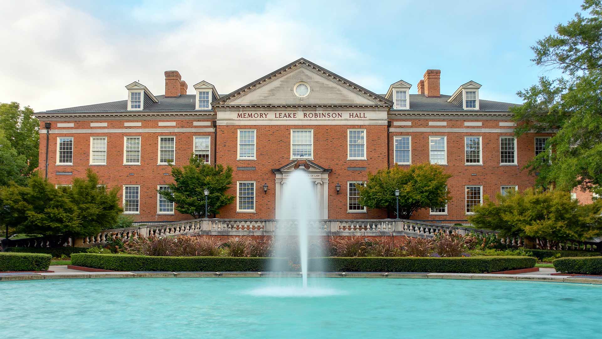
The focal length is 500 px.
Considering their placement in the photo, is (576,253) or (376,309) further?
(576,253)

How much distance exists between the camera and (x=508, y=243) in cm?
2545

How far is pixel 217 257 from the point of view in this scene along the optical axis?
62.8 ft

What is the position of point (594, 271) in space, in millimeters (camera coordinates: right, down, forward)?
(10631, 3697, 18188)

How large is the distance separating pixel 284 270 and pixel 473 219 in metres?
12.5

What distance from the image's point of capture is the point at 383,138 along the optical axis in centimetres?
3472

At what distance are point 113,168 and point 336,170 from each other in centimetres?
1603

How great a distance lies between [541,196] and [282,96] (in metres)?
17.8

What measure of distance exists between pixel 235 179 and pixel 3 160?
65.3 ft

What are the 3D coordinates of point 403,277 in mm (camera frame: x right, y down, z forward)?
(3797, 4013, 18594)

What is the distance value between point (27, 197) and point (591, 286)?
23970 mm

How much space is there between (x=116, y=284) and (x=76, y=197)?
971 cm

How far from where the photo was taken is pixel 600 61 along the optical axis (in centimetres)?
2988

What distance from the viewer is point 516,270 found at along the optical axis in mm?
19344

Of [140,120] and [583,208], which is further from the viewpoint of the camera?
[140,120]

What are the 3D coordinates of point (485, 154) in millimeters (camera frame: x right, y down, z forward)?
(13126, -1050, 35719)

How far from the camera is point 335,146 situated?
34719mm

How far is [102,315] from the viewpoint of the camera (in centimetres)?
1165

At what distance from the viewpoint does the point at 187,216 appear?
34.8 metres

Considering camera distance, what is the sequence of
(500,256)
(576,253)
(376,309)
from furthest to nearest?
1. (576,253)
2. (500,256)
3. (376,309)

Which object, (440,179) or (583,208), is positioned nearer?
(583,208)

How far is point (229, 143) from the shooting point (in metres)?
34.8

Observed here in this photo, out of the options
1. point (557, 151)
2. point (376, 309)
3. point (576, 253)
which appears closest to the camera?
point (376, 309)
